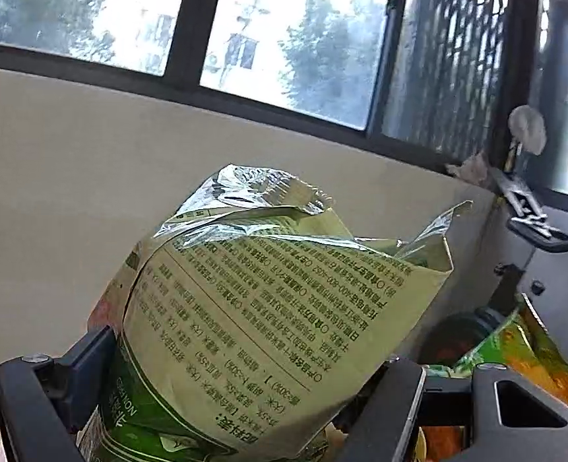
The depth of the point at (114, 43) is 136.9 centimeters.
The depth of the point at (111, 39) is 136.0 centimeters.
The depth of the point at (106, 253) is 134.6 centimeters.
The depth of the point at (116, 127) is 127.9 centimeters.
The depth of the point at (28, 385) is 8.2 centimeters.
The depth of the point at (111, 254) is 135.3 centimeters.
